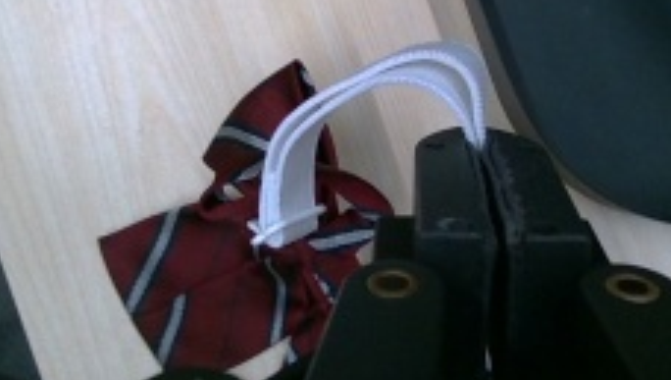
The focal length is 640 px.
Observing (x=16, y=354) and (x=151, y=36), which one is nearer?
(x=151, y=36)

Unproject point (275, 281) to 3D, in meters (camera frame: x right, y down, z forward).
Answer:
(-0.021, 0.033, 0.241)

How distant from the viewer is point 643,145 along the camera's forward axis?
0.234m

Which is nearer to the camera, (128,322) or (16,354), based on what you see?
(128,322)

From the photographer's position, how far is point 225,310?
24.4cm

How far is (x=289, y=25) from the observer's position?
244 mm

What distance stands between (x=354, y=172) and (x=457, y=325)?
0.167m

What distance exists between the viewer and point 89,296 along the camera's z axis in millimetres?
253

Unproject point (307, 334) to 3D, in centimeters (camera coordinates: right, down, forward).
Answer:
(-0.9, 5.2, 24.2)

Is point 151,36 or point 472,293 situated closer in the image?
point 472,293

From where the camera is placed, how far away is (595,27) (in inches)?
9.17

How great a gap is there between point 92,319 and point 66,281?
17mm

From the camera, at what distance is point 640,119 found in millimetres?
233

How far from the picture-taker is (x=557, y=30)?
0.768 ft

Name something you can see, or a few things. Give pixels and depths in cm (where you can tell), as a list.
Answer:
- dark red striped bow tie (222,257)
- black oval tray (669,1): 23.0 cm

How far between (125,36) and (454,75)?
0.162 meters

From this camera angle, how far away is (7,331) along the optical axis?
344mm

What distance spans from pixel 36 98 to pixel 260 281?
108 mm
